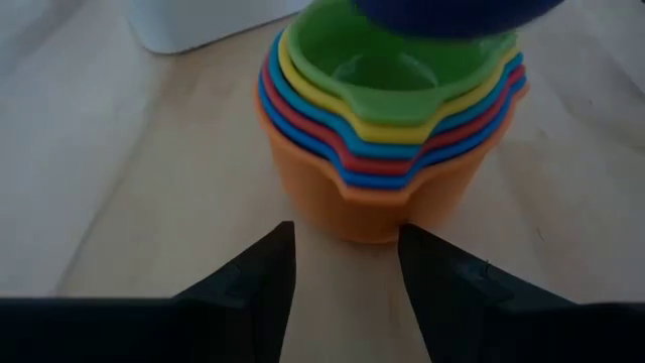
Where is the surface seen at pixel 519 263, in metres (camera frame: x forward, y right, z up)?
(0.125, 0.075, -0.030)

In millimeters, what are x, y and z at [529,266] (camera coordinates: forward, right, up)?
(124, 78, -31)

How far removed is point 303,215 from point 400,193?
0.060m

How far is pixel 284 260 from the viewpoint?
0.269 ft

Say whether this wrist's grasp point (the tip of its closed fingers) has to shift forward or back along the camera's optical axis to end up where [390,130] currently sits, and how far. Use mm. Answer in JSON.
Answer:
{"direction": "back", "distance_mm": 30}

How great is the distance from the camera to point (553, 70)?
0.646ft

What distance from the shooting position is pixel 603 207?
0.138 metres

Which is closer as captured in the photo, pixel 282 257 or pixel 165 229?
pixel 282 257

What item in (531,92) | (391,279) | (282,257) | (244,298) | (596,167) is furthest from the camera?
(531,92)

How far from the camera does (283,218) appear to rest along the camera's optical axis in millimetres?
141

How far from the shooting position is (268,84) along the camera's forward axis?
0.098 m

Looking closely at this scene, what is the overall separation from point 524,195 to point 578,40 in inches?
5.85

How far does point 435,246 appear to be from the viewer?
0.286 ft

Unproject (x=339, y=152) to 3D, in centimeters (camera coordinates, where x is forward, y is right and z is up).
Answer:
(8.6, 0.4, 0.8)

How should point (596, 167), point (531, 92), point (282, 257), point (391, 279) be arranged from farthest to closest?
1. point (531, 92)
2. point (596, 167)
3. point (391, 279)
4. point (282, 257)

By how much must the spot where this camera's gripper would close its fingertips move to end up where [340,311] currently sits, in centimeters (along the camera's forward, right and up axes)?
(0.7, -0.5, -2.6)

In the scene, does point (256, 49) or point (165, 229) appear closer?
point (165, 229)

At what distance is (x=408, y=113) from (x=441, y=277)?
0.040m

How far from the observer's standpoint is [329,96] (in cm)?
8.6

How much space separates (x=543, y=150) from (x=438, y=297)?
4.72 inches

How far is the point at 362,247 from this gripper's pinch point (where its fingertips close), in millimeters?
23

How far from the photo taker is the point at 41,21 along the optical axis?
26.3 cm

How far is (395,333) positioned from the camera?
0.365ft

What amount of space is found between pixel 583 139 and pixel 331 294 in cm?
14.8

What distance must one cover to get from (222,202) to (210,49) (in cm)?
13.2

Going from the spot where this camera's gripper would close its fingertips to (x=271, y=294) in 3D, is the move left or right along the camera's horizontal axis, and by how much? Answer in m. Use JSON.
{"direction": "left", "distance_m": 0.022}

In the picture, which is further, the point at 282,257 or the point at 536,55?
the point at 536,55
